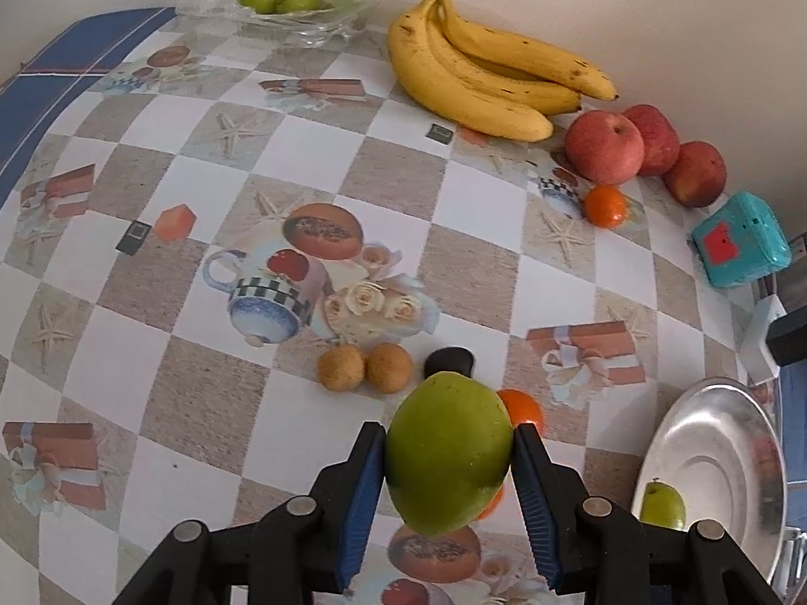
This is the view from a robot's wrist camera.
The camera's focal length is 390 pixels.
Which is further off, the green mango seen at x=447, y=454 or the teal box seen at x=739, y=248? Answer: The teal box
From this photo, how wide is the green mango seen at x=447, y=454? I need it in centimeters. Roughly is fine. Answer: 4 cm
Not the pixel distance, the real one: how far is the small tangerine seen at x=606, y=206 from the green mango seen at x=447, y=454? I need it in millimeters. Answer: 255 mm
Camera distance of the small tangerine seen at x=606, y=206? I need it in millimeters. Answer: 279 mm
